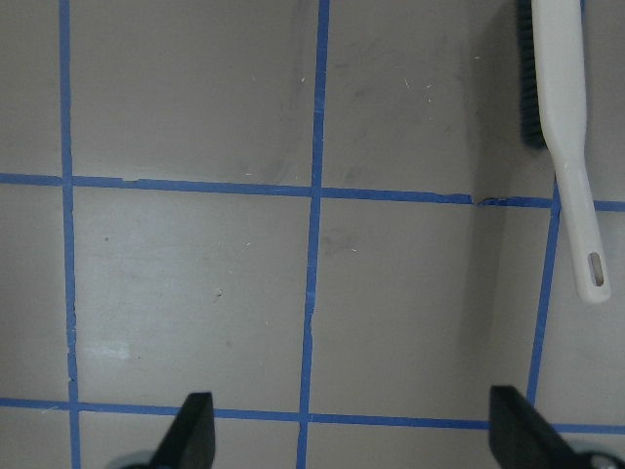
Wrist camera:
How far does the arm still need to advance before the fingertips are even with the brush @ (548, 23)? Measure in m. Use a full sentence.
The forward offset of the brush @ (548, 23) from the gripper's fingertips along the approach axis is 0.237 metres.
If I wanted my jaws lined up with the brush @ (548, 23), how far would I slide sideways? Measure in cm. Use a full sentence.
Seen from the wrist camera, the brush @ (548, 23) is offset from the fingertips by 17.9 centimetres to the right.
